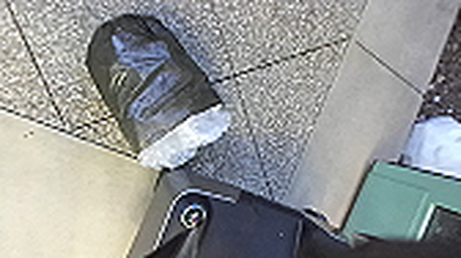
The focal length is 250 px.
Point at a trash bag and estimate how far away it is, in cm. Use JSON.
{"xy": [160, 97], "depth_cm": 60.1}
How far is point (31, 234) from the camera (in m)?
0.713
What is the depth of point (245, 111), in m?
0.898
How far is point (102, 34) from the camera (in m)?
0.665
